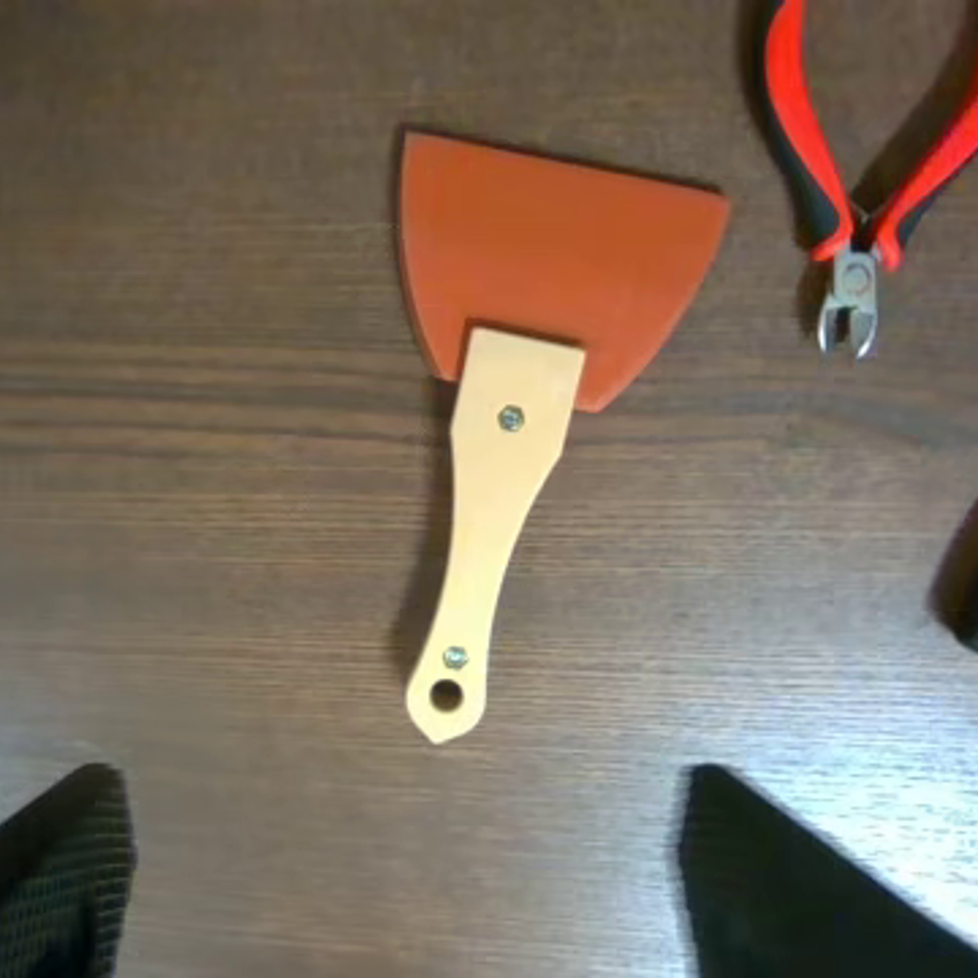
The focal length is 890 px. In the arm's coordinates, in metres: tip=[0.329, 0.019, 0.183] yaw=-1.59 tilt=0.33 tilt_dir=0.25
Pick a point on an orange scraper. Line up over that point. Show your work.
Orange scraper: at (558, 248)
Going straight down, the gripper lands at: (447, 536)
Gap right in the picture ≈ 0.032 m
Gap up in the picture ≈ 0.087 m
Picture right, in the arm's axes = (cos(yaw), sin(yaw)) = (cos(-1.59), sin(-1.59)) = (-0.019, -1.000)
Picture up, in the arm's axes = (-sin(yaw), cos(yaw)) = (1.000, -0.019)
Move = gap right × picture right + gap up × picture up = 0.032 × (-0.019, -1.000) + 0.087 × (1.000, -0.019) = (0.086, -0.034) m
Target = tip + move = (0.329, 0.019) + (0.086, -0.034) = (0.415, -0.015) m
Length of the move = √(0.086² + (-0.034)²) = 0.092 m
Already lined up (within 0.02 m)? 0.092 ≥ 0.02, so no
